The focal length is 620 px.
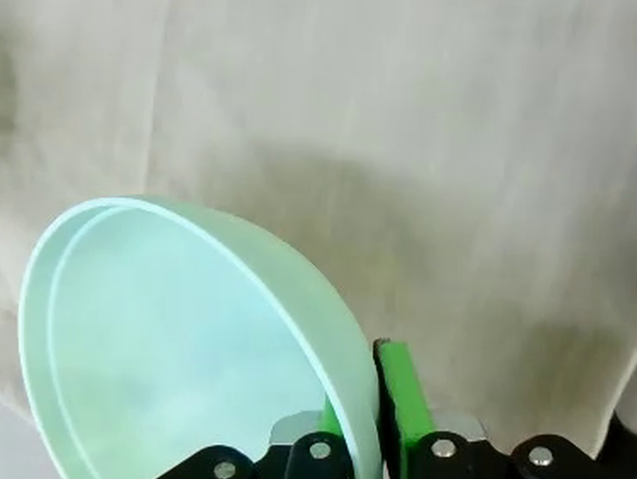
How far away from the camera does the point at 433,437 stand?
0.11 metres

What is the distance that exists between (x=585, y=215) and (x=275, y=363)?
95 millimetres

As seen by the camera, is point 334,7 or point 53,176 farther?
point 53,176

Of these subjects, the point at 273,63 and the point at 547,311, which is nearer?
the point at 547,311

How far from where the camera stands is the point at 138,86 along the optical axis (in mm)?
220

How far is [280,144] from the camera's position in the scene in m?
0.20

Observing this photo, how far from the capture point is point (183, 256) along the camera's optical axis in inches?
6.44

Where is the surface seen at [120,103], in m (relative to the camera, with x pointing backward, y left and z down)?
(-0.226, 0.077, -0.051)

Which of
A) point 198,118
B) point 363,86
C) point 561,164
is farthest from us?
point 198,118

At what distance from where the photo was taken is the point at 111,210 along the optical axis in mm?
154

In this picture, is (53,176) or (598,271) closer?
(598,271)

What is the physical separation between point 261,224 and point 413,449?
4.52 inches

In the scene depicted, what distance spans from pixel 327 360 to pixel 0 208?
0.23 meters

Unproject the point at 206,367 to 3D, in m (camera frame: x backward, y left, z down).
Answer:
(-0.176, 0.033, 0.037)

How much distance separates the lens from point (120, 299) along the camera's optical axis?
0.575ft

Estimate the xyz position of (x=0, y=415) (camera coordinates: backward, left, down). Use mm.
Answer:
(-335, 195, 109)

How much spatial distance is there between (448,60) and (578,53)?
0.04 m

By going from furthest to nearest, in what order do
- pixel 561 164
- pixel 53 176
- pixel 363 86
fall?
pixel 53 176 > pixel 363 86 > pixel 561 164

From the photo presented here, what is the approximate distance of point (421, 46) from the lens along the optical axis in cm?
17.1

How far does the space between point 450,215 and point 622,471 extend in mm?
92

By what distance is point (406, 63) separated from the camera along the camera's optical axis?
0.17m

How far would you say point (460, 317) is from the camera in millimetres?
185

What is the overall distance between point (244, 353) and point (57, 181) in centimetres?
13.7
